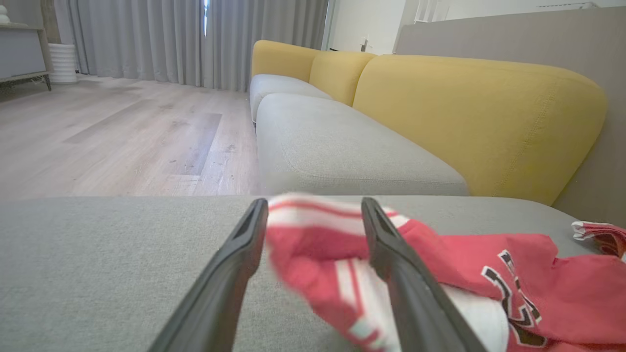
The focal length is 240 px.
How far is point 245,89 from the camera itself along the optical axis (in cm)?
324.7

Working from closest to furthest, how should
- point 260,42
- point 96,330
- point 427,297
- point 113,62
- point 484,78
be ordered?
point 427,297, point 96,330, point 484,78, point 260,42, point 113,62

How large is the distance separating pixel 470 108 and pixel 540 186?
30.5 centimetres

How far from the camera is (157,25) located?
2682 millimetres

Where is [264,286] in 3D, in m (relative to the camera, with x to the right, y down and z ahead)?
(-0.041, 0.085, 0.202)

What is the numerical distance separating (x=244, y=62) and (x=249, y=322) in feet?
11.46

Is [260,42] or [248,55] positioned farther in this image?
[248,55]

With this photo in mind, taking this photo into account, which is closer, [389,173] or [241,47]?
[389,173]

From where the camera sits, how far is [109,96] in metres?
2.02

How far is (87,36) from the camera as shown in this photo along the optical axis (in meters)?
2.53

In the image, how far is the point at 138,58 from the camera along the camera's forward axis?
2778mm

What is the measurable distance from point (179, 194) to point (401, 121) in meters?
0.98

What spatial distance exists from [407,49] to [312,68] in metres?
1.13

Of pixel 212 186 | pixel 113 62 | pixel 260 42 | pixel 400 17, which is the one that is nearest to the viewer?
pixel 212 186

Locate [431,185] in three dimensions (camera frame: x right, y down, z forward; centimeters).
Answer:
(30.8, -0.2, 61.8)

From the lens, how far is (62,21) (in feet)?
7.59

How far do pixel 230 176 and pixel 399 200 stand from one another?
90.4cm

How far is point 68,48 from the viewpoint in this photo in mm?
2038

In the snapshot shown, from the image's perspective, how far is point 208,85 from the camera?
3108 millimetres

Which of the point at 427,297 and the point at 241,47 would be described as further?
the point at 241,47

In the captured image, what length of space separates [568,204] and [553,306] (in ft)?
2.63

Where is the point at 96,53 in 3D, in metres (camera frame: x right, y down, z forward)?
(-2.502, -1.545, 2.617)

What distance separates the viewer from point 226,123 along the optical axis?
1843 millimetres
